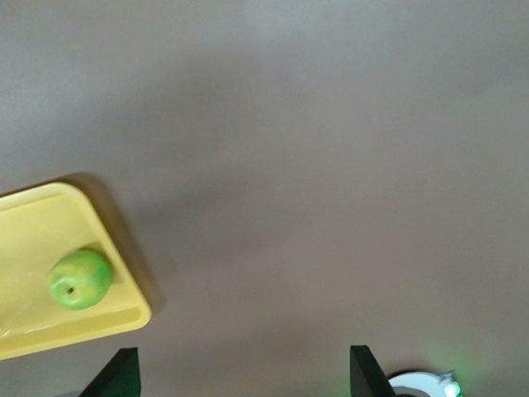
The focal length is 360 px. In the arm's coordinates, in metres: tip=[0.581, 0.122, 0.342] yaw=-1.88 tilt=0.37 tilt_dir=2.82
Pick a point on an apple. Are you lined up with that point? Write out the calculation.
Apple: pixel (80, 279)
Where the gripper would land: (258, 146)
Offset right in the picture ≈ -0.247 m
Offset up in the picture ≈ -0.165 m
Picture right, in the arm's axes = (cos(yaw), sin(yaw)) = (cos(-1.88), sin(-1.88)) = (-0.304, -0.953)
Picture up, in the arm's axes = (-sin(yaw), cos(yaw)) = (0.953, -0.304)
Move = offset right × picture right + offset up × picture up = -0.247 × (-0.304, -0.953) + (-0.165) × (0.953, -0.304) = (-0.082, 0.286) m
Target = tip + move = (0.581, 0.122) + (-0.082, 0.286) = (0.499, 0.408) m
Length of the move = √((-0.082)² + 0.286²) = 0.298 m
Lined up (within 0.02 m)? 0.298 ≥ 0.02, so no
